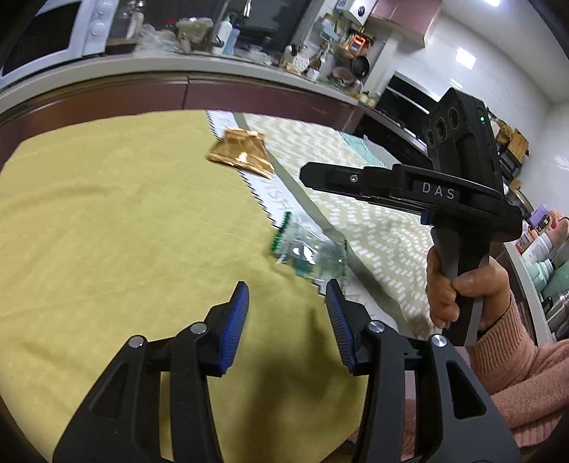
Q1. For this image, determine the depth of the spot at pixel <211, 232>.
A1. 173 millimeters

Q2. From where the camera stands, is the spot at pixel <146, 240> or the spot at pixel <405, 356> closer?
A2. the spot at pixel <405, 356>

Q3. the depth at the spot at pixel <307, 214>?
A3. 242 millimeters

Q4. Estimate the distance between the camera and the spot at pixel <370, 102>.
A4. 1727 millimeters

Q5. Between the spot at pixel <370, 102> and the spot at pixel <415, 268>, what's the distance?
A5. 2040 millimeters

Q6. Quick one: depth of the spot at pixel <415, 268>?
A6. 256 millimeters

Q7. What's the camera's distance to the spot at pixel <151, 174>?
A7. 189 millimeters

